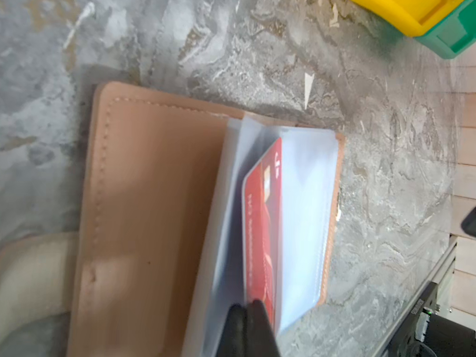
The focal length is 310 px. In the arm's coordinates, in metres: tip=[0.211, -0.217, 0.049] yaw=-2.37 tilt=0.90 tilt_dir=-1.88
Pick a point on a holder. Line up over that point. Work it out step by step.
Holder: pixel (141, 215)
Going straight down, the gripper lands at: (182, 279)
Offset right in the image ≈ -0.016 m
Offset up in the image ≈ 0.027 m
Image right, in the arm's axes = (cos(yaw), sin(yaw)) = (cos(-2.37), sin(-2.37)) = (-0.717, -0.697)
Image up, in the arm's axes = (-sin(yaw), cos(yaw)) = (0.697, -0.717)
Move = offset right * image right + offset up * image up = -0.016 * (-0.717, -0.697) + 0.027 * (0.697, -0.717) = (0.030, -0.008) m
Target = tip + move = (0.211, -0.217) + (0.030, -0.008) = (0.241, -0.225) m
Length of the move = sqrt(0.030^2 + (-0.008)^2) = 0.031 m
Lined up to begin with (within 0.02 m)? 0.031 >= 0.02, so no
